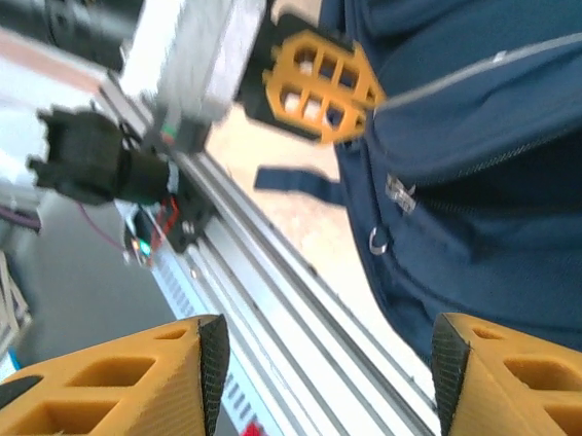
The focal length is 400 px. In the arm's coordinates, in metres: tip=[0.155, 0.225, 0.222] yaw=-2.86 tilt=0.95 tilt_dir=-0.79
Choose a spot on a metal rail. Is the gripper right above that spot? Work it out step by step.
Metal rail: at (279, 293)
Where the gripper would land: (515, 332)
Error right in the image ~ -0.198 m
Error up in the image ~ 0.034 m
Image right, in the arm's axes = (cos(yaw), sin(yaw)) = (cos(-2.86), sin(-2.86)) = (-0.961, -0.278)
Image up, in the arm's axes = (-sin(yaw), cos(yaw)) = (0.278, -0.961)
Move = error right * image right + error up * image up = -0.198 * (-0.961, -0.278) + 0.034 * (0.278, -0.961) = (0.200, 0.022) m
Target = tip + move = (0.155, 0.225) + (0.200, 0.022) = (0.355, 0.247) m
Distance to move = sqrt(0.200**2 + 0.022**2) = 0.201 m
Lined up (within 0.02 m)? 0.201 >= 0.02, so no
